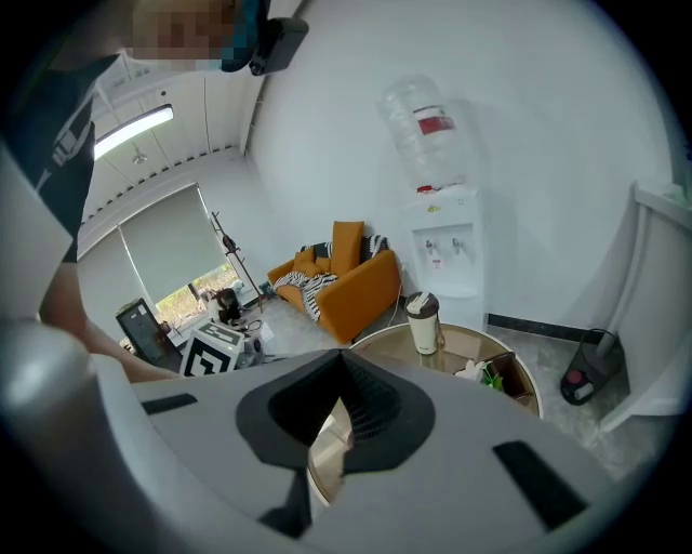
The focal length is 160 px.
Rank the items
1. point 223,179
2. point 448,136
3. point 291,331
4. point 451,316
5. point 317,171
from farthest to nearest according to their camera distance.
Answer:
1. point 223,179
2. point 291,331
3. point 317,171
4. point 451,316
5. point 448,136

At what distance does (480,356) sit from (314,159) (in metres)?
1.731

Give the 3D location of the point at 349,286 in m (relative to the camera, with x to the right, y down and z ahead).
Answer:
(0.025, 0.076, 0.975)

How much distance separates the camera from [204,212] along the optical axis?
2217mm

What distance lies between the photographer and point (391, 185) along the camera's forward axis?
36.55 inches

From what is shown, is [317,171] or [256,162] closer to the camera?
[317,171]

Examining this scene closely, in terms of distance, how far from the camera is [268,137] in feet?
5.413

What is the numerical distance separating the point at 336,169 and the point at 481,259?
3.914ft

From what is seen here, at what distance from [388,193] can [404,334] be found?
2.797ft

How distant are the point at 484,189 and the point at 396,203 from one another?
52.1 cm

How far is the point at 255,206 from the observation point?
8.425ft

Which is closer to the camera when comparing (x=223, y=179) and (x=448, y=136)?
(x=448, y=136)

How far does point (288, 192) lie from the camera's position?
1908 mm

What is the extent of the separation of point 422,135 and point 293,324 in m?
1.896

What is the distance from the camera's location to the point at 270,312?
2.207 metres

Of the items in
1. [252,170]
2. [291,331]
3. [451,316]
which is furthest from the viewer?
[252,170]

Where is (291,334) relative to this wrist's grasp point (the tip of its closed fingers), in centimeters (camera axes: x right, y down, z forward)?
(-55.7, 58.6, 148.5)

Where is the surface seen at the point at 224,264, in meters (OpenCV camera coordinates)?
(-2.174, -0.160, 2.532)

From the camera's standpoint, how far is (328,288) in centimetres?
92.5

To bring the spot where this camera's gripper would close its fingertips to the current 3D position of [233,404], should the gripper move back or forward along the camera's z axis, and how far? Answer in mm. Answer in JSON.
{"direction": "back", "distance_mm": 65}

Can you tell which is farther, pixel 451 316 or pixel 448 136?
pixel 451 316

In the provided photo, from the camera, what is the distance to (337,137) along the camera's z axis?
1016 mm

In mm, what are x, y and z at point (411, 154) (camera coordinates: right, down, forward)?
(253, -459, 521)

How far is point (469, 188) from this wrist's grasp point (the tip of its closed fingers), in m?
0.680

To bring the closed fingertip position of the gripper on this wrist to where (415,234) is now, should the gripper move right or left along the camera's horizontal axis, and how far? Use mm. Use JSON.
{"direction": "right", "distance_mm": 301}

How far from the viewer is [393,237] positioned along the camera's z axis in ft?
3.690

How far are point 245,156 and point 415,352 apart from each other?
368.3 cm
